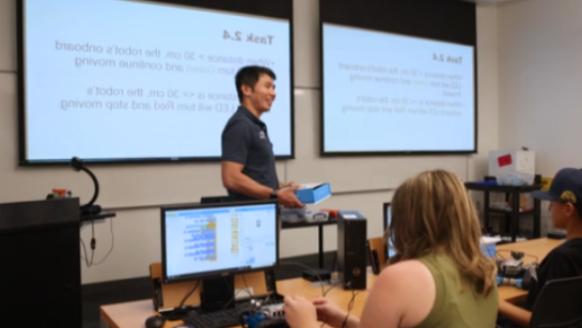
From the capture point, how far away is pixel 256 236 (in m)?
2.03

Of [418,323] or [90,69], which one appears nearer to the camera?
[418,323]

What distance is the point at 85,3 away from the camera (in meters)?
4.14

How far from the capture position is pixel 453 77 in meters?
6.29

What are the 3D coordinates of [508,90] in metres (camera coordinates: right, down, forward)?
(2.80, -0.95, 6.67)

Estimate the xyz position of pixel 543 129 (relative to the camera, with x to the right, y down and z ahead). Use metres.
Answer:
(3.05, -0.41, 6.26)

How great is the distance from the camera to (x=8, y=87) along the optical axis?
13.0ft

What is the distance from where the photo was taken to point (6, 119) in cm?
395

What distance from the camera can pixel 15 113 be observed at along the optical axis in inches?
157

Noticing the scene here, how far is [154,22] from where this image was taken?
14.5 ft

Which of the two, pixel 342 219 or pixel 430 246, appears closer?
pixel 430 246

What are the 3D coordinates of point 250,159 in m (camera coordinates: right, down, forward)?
(-0.21, -0.02, 2.82)

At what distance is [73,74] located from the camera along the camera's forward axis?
4.09 m

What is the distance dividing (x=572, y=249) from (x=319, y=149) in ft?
11.7

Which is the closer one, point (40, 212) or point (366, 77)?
point (40, 212)

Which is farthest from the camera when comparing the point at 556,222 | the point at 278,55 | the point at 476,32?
the point at 476,32

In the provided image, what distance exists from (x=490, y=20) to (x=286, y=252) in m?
4.09

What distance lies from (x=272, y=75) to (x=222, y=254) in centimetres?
125

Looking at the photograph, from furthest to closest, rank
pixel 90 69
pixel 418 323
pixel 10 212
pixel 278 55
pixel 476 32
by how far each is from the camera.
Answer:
pixel 476 32 > pixel 278 55 > pixel 90 69 > pixel 10 212 > pixel 418 323

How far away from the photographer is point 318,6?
5.28 metres

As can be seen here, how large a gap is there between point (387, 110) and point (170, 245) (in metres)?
4.26

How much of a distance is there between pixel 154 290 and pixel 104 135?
8.35 feet

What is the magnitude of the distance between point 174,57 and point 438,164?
3396 mm
